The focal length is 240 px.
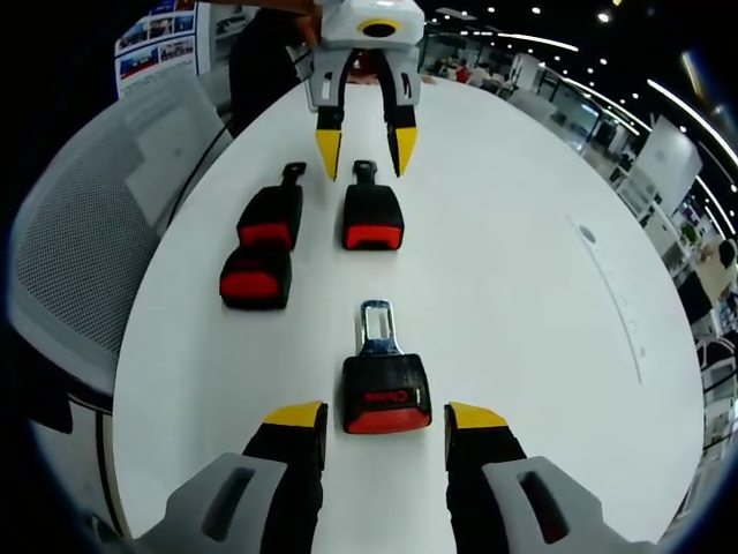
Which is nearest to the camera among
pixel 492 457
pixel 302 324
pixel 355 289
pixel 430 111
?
pixel 492 457

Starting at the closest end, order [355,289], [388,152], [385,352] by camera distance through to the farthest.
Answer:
[385,352] → [355,289] → [388,152]

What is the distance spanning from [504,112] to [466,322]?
41.65 inches

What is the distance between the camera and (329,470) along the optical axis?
0.387 ft

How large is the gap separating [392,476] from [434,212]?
0.810 ft

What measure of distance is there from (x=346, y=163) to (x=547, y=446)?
38.2 centimetres

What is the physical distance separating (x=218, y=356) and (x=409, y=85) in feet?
0.907

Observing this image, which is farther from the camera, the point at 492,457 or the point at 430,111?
the point at 430,111

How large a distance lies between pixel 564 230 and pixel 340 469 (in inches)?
16.08

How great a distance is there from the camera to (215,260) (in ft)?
0.626

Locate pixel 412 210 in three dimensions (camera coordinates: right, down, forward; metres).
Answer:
(0.038, -0.080, 0.252)

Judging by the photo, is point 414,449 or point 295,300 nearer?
point 414,449

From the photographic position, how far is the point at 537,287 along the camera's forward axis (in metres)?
0.217

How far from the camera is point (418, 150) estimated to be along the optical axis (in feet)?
1.123

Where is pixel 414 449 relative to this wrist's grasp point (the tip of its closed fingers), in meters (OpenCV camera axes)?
(0.020, 0.044, 0.005)

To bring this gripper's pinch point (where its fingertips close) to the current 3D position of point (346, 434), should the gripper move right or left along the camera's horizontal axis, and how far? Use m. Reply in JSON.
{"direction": "left", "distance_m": 0.023}

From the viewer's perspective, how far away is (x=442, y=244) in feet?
0.755

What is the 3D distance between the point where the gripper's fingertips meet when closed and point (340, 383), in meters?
0.037

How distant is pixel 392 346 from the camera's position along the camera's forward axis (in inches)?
5.88

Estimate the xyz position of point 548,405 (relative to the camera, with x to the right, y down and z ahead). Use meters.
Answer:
(0.144, 0.101, 0.151)

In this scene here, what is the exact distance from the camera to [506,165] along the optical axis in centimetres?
37.3

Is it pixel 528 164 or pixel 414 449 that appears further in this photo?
pixel 528 164

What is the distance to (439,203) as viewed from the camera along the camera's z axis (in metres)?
0.266

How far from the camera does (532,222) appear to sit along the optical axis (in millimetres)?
281

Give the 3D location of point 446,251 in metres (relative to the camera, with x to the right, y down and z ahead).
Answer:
(0.067, -0.033, 0.226)

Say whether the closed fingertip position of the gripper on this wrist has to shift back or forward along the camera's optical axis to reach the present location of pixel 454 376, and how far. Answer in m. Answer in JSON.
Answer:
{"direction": "forward", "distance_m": 0.035}

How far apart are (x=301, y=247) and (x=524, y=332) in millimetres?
212
